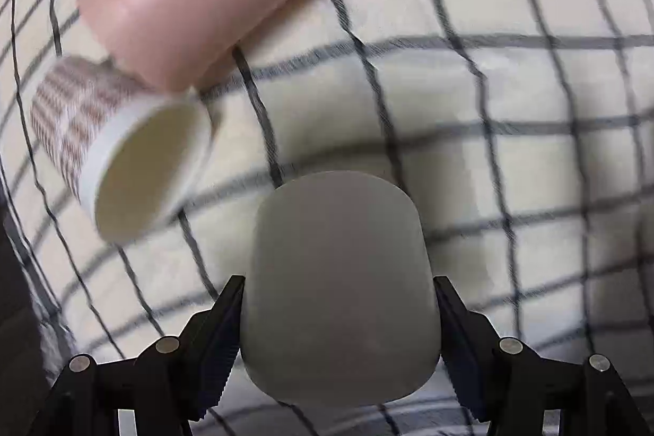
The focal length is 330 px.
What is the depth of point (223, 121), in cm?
15.2
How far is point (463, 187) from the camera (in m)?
0.155
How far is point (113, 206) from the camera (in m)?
0.106
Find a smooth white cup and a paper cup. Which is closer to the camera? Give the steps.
Smooth white cup: at (340, 314), depth ~ 8.0 cm
Paper cup: at (131, 149), depth ~ 10.2 cm
Depths: 8.0 < 10.2
Closer to the camera: smooth white cup
